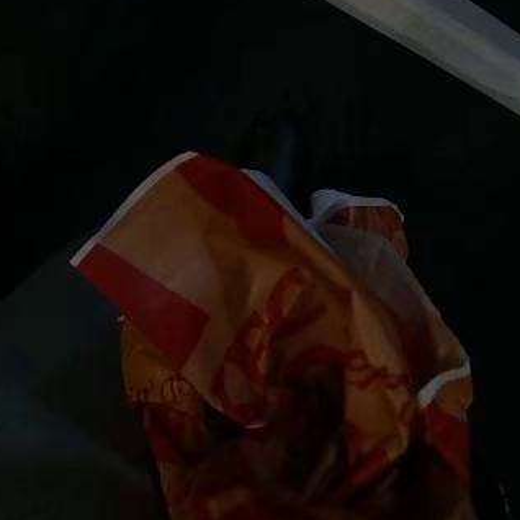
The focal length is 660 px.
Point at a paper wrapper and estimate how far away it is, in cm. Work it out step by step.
Location: (296, 375)
Opposite edges: (159, 466), (467, 361)
Span in pixels = √((467 - 159)² + (466 - 361)²) = 325 px
Actual span ≈ 3.8 cm
Distance = focal length × actual span / span in pixels = 660 × 3.8 / 325 = 7.7 cm
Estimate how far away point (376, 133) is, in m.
0.581
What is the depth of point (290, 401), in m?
0.074
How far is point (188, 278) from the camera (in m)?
0.074
